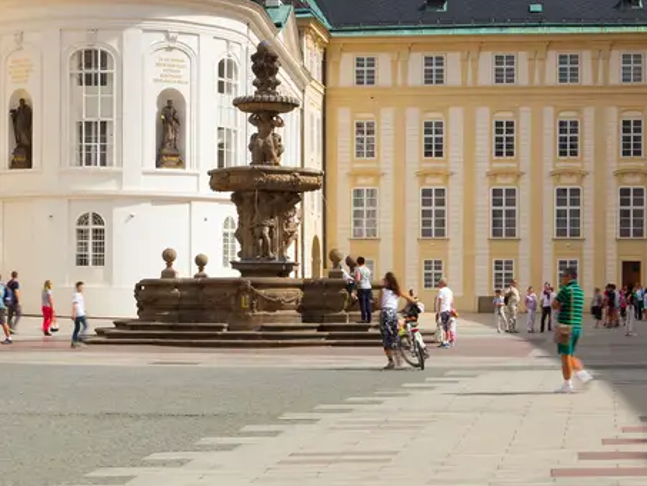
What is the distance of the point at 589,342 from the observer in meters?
45.4

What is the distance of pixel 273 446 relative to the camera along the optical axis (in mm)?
16615

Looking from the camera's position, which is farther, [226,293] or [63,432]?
[226,293]

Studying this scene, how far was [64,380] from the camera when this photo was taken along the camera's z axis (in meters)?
27.1

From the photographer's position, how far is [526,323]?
60681mm

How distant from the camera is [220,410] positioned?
68.8ft

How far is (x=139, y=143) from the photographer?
61.6 m

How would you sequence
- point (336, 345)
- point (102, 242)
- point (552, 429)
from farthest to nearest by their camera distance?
1. point (102, 242)
2. point (336, 345)
3. point (552, 429)

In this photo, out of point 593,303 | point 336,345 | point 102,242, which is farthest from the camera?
point 593,303

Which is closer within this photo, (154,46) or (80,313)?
(80,313)

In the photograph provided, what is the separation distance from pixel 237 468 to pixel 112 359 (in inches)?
768

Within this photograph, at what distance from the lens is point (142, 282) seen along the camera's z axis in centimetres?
4077

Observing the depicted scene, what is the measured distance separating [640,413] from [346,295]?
66.8 ft

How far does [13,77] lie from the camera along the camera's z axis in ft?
204

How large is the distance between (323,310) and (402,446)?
23531 mm

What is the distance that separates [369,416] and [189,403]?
2916 millimetres

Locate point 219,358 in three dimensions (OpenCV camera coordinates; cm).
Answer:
(-189, 208, 3407)

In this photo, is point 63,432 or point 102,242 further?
point 102,242

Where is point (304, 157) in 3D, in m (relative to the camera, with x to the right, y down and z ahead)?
(-0.78, -3.59, 79.04)

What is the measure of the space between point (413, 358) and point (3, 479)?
17532 mm

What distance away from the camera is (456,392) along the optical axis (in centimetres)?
2426

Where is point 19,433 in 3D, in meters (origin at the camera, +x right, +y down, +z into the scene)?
(-2.95, 1.85, 18.28)

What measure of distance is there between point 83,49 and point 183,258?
25.0ft
